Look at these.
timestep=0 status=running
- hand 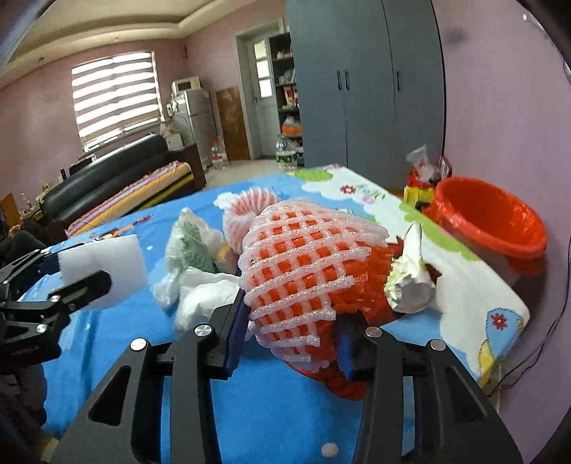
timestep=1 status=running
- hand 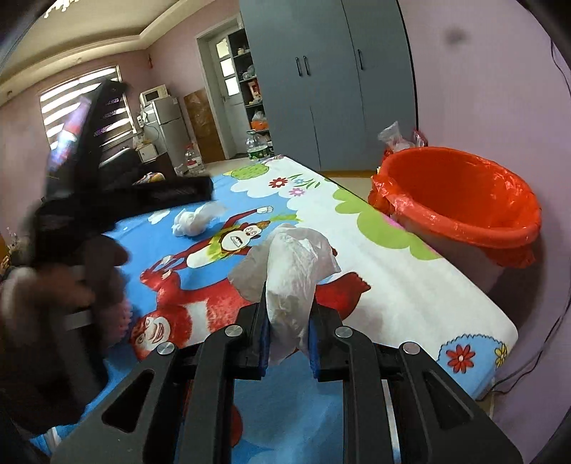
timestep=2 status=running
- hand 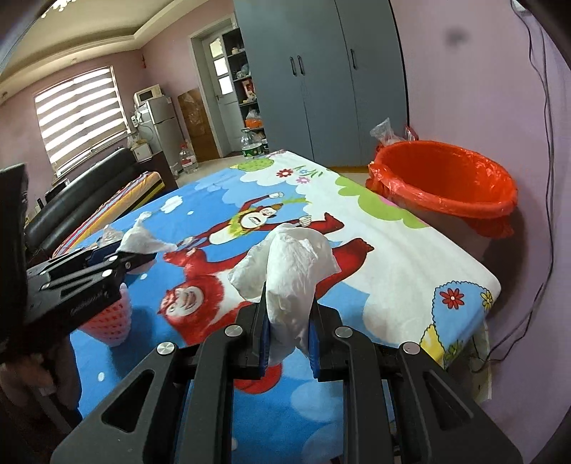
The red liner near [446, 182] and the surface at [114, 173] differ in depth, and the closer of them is the red liner near [446, 182].
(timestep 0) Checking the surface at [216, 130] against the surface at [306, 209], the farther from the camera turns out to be the surface at [216, 130].
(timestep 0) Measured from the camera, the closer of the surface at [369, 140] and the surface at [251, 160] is the surface at [369, 140].
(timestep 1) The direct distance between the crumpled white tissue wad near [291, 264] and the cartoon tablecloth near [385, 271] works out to 0.12 m.
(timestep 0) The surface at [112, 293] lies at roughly 0.12 m from the camera.
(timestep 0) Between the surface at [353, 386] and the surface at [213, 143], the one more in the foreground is the surface at [353, 386].
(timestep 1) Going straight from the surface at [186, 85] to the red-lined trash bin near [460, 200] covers 3.70 m.
